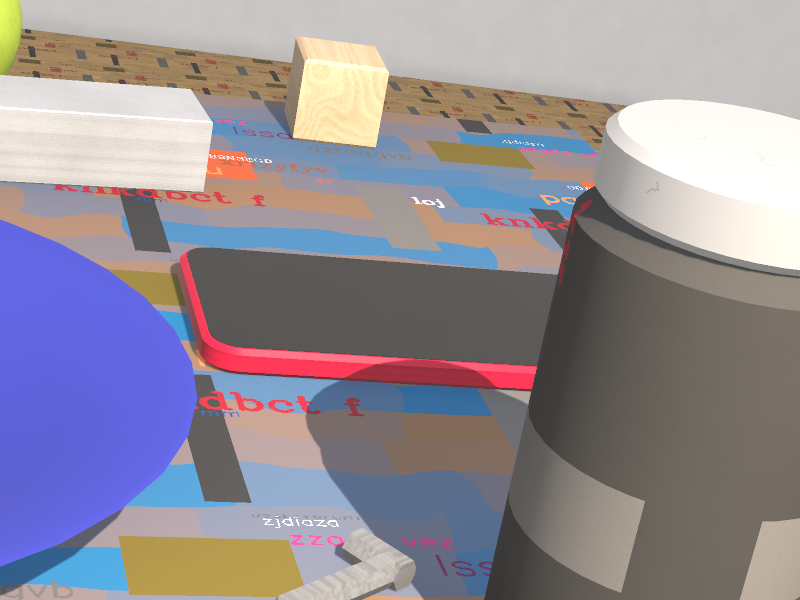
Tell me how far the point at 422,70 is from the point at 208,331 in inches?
147.50

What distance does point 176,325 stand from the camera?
52.9 centimetres

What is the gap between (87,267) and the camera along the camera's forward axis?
499 millimetres

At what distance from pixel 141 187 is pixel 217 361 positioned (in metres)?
0.140

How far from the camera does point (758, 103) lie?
4.382 metres

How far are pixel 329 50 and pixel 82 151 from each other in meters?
0.135

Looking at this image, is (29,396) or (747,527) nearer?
(747,527)

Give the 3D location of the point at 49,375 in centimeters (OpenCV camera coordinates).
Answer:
(-9.0, 1.9, 46.3)

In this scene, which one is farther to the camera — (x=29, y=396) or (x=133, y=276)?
(x=133, y=276)

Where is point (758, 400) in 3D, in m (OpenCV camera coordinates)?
(0.067, 0.019, 0.339)

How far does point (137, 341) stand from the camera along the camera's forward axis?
1.534 feet

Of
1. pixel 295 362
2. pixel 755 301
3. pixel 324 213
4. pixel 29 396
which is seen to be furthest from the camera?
pixel 324 213

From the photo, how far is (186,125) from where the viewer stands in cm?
62.2

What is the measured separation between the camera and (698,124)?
0.362 m

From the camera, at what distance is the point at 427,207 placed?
66.3 cm

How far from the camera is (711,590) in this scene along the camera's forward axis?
35.5cm

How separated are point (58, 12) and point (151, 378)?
370.5 cm
